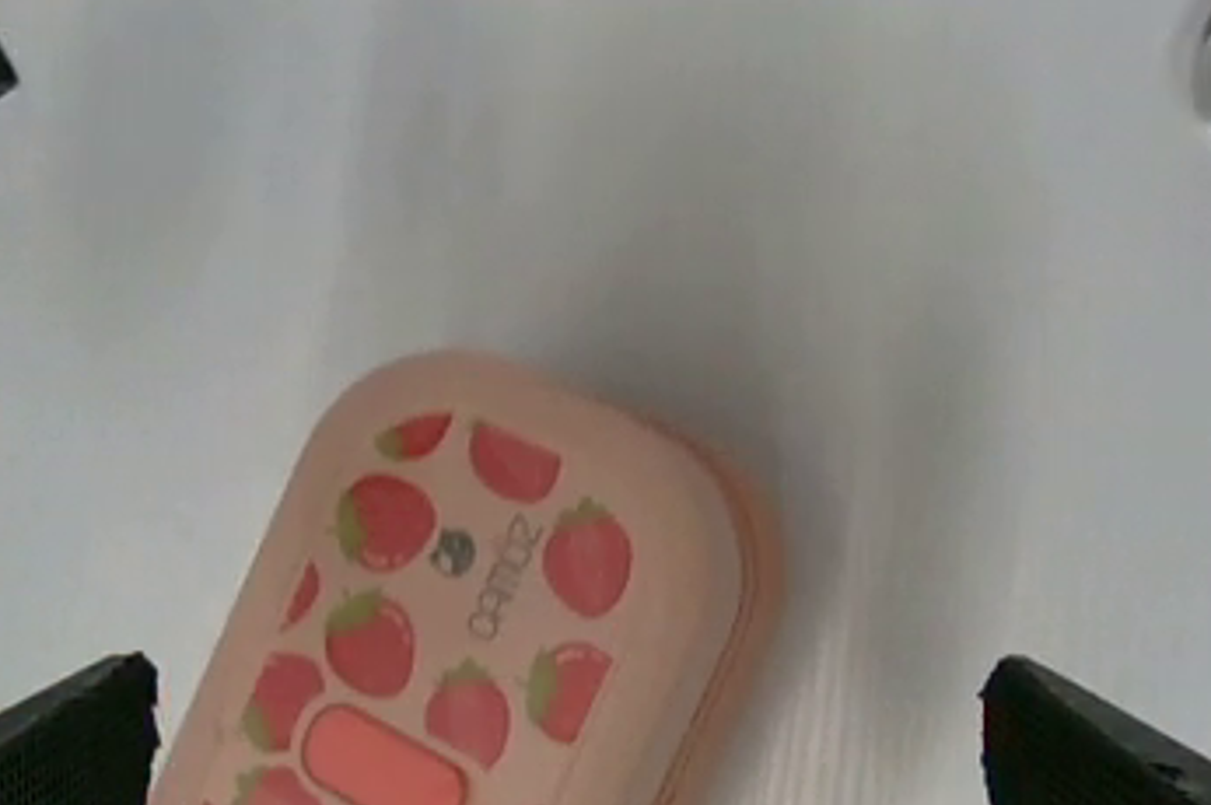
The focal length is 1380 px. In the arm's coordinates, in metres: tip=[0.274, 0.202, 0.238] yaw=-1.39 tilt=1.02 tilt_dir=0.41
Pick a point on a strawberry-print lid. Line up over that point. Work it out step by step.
Strawberry-print lid: pixel (439, 694)
Going straight down, the gripper lands at: (869, 662)
Gap right in the image ≈ -0.081 m
Gap up in the image ≈ -0.007 m
Image right, in the arm's axes = (cos(yaw), sin(yaw)) = (cos(-1.39), sin(-1.39)) = (0.180, -0.984)
Image up, in the arm's axes = (-sin(yaw), cos(yaw)) = (0.984, 0.180)
Move = gap right × image right + gap up × image up = -0.081 × (0.180, -0.984) + (-0.007) × (0.984, 0.180) = (-0.021, 0.078) m
Goal = tip + move = (0.274, 0.202) + (-0.021, 0.078) = (0.253, 0.280) m
Length of the move = √((-0.021)² + 0.078²) = 0.081 m
Lined up already (within 0.02 m)? 0.081 ≥ 0.02, so no
